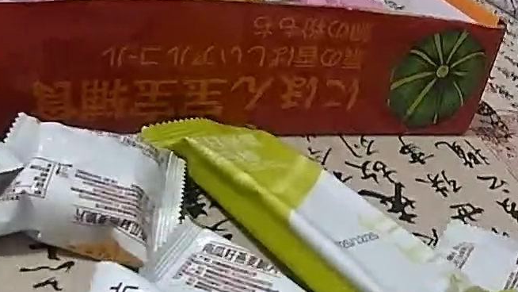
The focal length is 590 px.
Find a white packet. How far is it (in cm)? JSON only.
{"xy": [93, 194], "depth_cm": 19.9}
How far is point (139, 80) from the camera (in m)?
0.251
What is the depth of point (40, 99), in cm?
24.6
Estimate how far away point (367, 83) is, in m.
0.281
